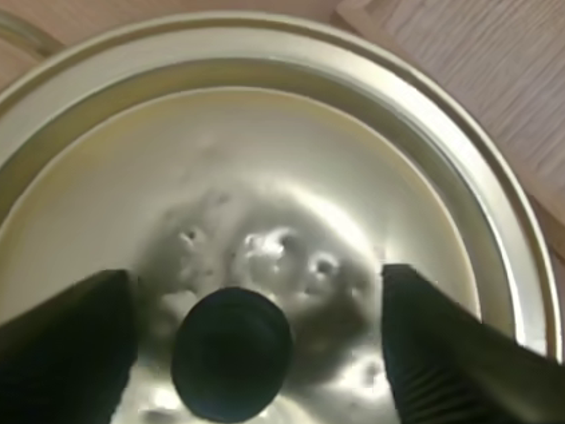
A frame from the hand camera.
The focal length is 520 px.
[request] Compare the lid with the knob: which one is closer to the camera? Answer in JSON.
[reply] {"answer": "knob"}
